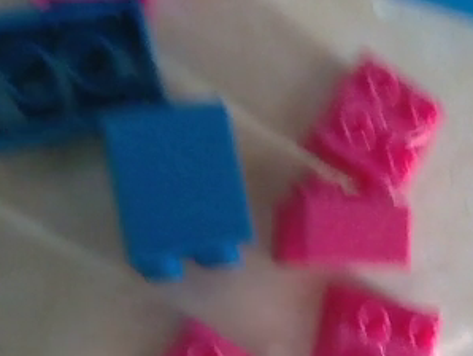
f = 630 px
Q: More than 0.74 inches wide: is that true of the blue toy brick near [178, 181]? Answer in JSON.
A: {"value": true}
